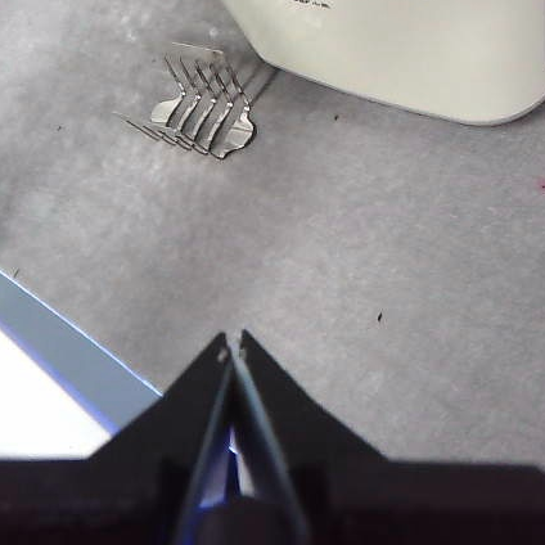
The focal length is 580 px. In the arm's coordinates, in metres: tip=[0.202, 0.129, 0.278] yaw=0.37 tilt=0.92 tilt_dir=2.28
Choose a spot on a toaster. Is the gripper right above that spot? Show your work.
Toaster: pixel (405, 18)
Where the gripper would land: (410, 480)
Error right in the picture ~ 0.043 m
Error up in the picture ~ 0.222 m
Picture right, in the arm's axes = (cos(yaw), sin(yaw)) = (cos(0.37), sin(0.37)) = (0.932, 0.362)
Picture up, in the arm's axes = (-sin(yaw), cos(yaw)) = (-0.362, 0.932)
Move = error right * picture right + error up * picture up = 0.043 * (0.932, 0.362) + 0.222 * (-0.362, 0.932) = (-0.040, 0.222) m
New position = tip + move = (0.202, 0.129) + (-0.040, 0.222) = (0.162, 0.351) m
Length of the move = sqrt((-0.040)**2 + 0.222**2) = 0.226 m
Lined up (within 0.02 m)? 0.226 >= 0.02, so no
